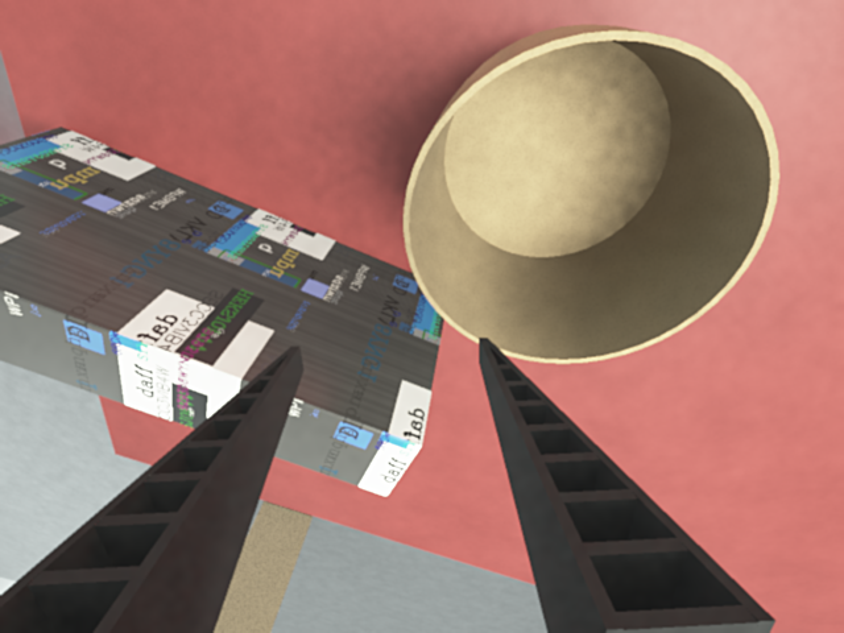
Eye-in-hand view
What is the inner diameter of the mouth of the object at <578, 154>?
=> 12.0 cm
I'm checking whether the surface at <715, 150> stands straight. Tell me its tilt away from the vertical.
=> 2°
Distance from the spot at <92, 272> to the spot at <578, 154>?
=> 23.6 cm
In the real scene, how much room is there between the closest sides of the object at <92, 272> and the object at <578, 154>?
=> 3.8 cm
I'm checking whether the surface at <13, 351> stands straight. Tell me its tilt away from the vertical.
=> 90°
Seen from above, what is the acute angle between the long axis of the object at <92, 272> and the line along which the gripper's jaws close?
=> 23°
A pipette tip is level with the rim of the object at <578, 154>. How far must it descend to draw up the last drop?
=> 8.6 cm
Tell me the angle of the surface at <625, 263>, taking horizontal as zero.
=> 86°
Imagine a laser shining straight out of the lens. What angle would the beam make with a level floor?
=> 52°
